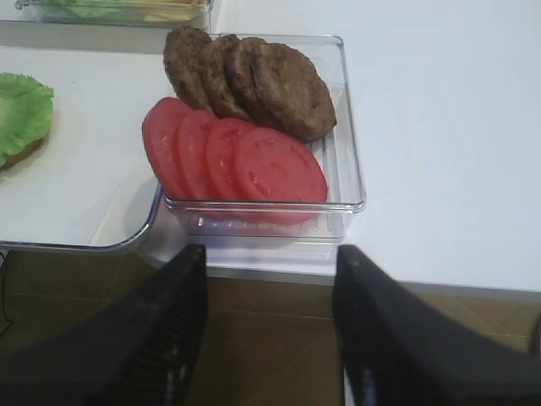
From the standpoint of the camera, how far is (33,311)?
1054 millimetres

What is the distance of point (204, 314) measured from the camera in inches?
4.62

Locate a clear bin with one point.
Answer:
[351, 152]

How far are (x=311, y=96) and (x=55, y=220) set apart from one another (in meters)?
0.223

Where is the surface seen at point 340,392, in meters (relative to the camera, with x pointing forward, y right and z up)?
(0.983, 0.159, -0.477)

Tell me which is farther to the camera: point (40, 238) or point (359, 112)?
point (359, 112)

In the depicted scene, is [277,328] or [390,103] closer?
[390,103]

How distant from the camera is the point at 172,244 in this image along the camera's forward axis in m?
0.298

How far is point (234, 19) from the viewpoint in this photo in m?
0.471

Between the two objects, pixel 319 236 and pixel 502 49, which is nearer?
pixel 319 236

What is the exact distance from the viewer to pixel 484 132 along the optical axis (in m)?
0.372

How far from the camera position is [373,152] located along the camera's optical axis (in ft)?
1.165

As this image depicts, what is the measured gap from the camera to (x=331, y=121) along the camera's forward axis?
35.3 cm

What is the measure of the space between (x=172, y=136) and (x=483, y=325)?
1015 millimetres

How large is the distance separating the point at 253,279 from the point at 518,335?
0.975m

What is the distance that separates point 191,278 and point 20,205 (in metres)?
0.272

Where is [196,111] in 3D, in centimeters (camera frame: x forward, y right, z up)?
(29.8, -5.5, 5.7)

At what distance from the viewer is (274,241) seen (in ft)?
0.987
